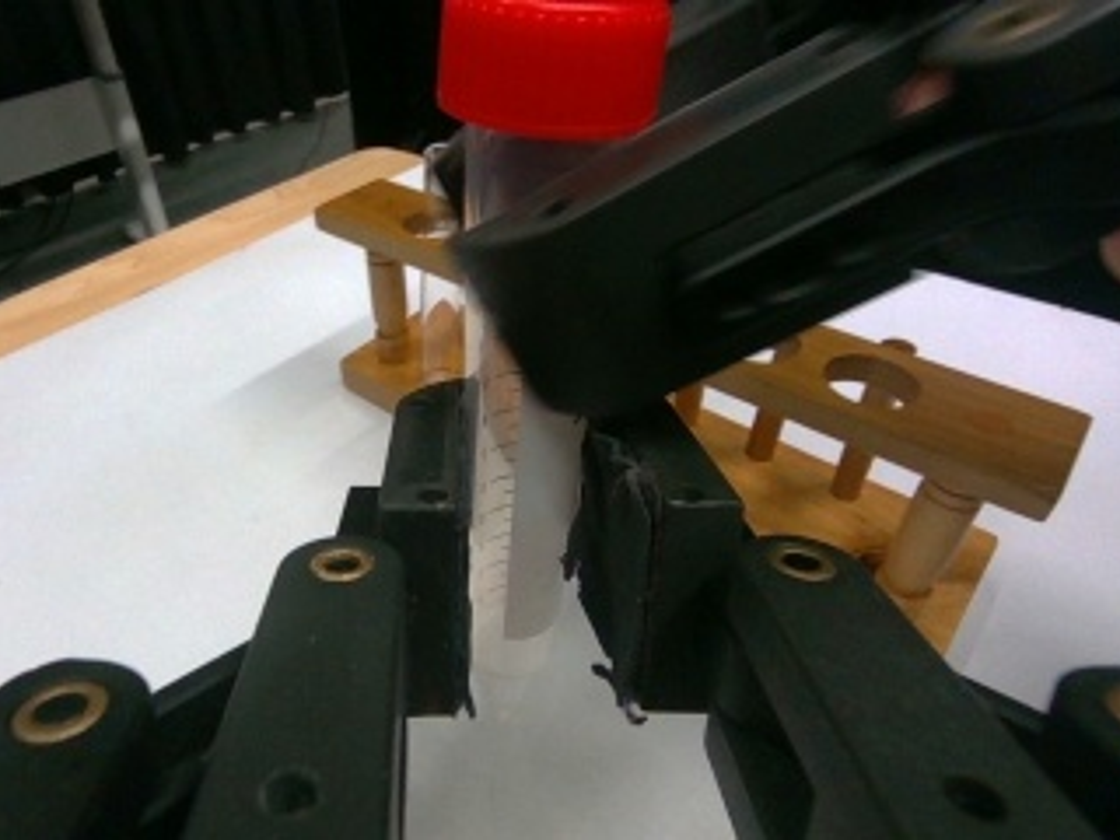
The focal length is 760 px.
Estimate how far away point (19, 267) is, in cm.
177.6
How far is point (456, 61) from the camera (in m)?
0.064
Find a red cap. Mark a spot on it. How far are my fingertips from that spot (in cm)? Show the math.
Where the fingertips would meet: pixel (520, 472), depth ~ 11.4 cm
Red cap: pixel (551, 61), depth ~ 6.0 cm
Forward = object depth - fingertip depth = 6.0 - 11.4 = -5.4 cm
Right of the fingertips ~ -0.2 cm
Down from the fingertips ~ -3.6 cm
Straight-line distance = sqrt(forward**2 + right**2 + down**2) = sqrt((-5.4)**2 + (-0.2)**2 + (-3.6)**2) = 6.5 cm
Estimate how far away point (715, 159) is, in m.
0.063
